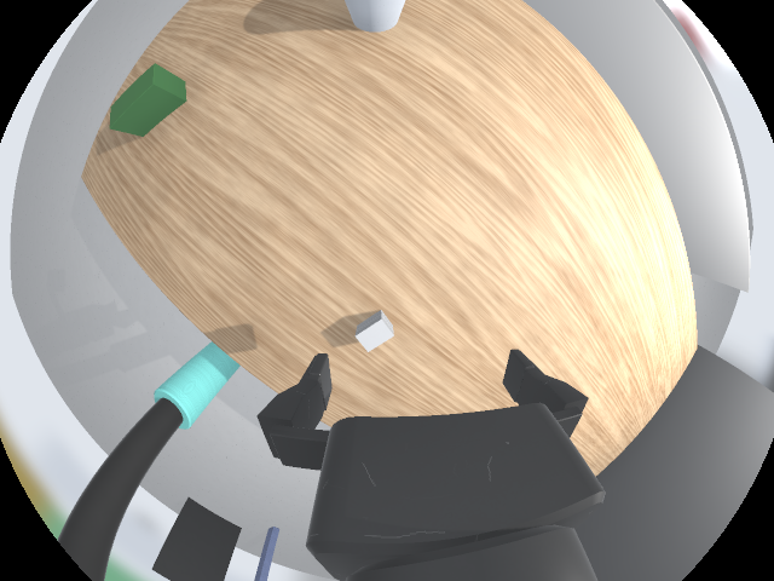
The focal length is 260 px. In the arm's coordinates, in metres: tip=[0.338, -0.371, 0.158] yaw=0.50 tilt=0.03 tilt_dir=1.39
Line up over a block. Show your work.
Block: pixel (374, 331)
Where the gripper would land: (401, 300)
Error right in the image ~ -0.030 m
Error up in the image ~ -0.024 m
Image right, in the arm's axes = (cos(yaw), sin(yaw)) = (cos(0.50), sin(0.50)) = (0.878, 0.479)
Image up, in the arm's axes = (-sin(yaw), cos(yaw)) = (-0.479, 0.878)
Move = error right * image right + error up * image up = -0.030 * (0.878, 0.479) + (-0.024) * (-0.479, 0.878) = (-0.015, -0.035) m
Target = tip + move = (0.338, -0.371) + (-0.015, -0.035) = (0.323, -0.406) m
Length of the move = sqrt((-0.015)**2 + (-0.035)**2) = 0.038 m
Already lined up (within 0.02 m)? 0.038 >= 0.02, so no
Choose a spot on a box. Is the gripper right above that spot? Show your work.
Box: pixel (160, 114)
Where the gripper would land: (401, 300)
Error right in the image ~ -0.322 m
Error up in the image ~ 0.259 m
Image right, in the arm's axes = (cos(yaw), sin(yaw)) = (cos(0.50), sin(0.50)) = (0.878, 0.479)
Image up, in the arm's axes = (-sin(yaw), cos(yaw)) = (-0.479, 0.878)
Move = error right * image right + error up * image up = -0.322 * (0.878, 0.479) + 0.259 * (-0.479, 0.878) = (-0.407, 0.073) m
Target = tip + move = (0.338, -0.371) + (-0.407, 0.073) = (-0.069, -0.298) m
Length of the move = sqrt((-0.407)**2 + 0.073**2) = 0.413 m
Lined up (within 0.02 m)? 0.413 >= 0.02, so no
